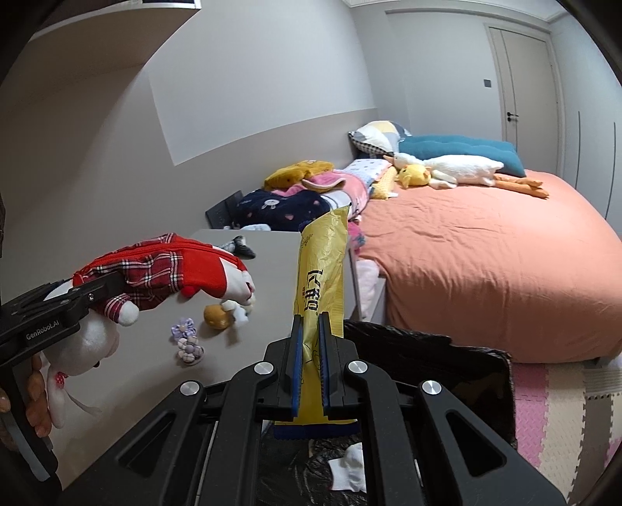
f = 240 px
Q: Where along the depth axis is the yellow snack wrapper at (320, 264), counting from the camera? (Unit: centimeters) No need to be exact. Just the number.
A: 13
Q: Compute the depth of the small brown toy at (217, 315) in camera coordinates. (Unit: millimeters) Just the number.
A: 311
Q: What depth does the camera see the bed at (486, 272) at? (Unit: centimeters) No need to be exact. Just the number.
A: 66
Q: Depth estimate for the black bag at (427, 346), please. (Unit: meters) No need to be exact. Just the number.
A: 0.32
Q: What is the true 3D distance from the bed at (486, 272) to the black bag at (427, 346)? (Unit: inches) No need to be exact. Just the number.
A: 22
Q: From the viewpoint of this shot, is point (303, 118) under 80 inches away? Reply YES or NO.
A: YES
